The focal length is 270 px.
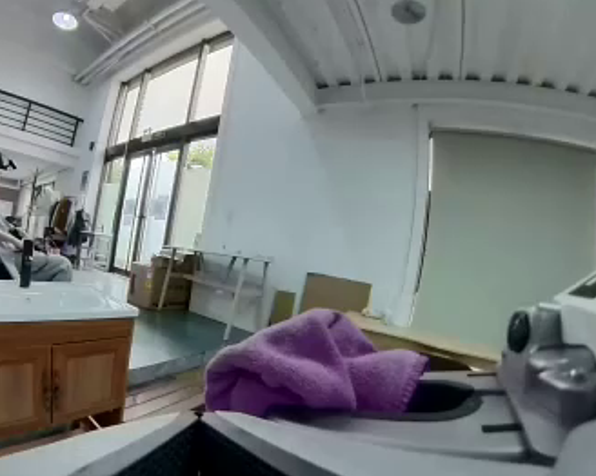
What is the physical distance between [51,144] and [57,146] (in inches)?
5.19

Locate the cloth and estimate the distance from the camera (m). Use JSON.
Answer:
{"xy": [317, 367], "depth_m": 0.108}

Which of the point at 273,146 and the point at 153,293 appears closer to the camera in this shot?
the point at 153,293

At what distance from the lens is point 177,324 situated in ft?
7.477

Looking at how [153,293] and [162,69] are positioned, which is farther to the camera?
[162,69]

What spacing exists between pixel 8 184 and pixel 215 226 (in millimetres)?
4895

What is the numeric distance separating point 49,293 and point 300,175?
2616 millimetres

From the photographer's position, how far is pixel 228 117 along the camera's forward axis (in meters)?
3.443

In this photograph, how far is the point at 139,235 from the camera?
4.211 metres

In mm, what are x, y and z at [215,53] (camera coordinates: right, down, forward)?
(-1170, -3185, 4209)

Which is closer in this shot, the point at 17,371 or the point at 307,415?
the point at 307,415

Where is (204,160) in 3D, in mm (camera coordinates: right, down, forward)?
(-1336, -1197, 3952)

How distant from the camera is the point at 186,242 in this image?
3808 millimetres

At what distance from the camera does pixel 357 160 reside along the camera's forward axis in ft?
9.285

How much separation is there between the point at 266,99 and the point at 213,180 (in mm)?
1195

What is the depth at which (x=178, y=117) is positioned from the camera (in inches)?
168.98

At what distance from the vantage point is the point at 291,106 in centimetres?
315.4

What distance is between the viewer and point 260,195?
10.170ft
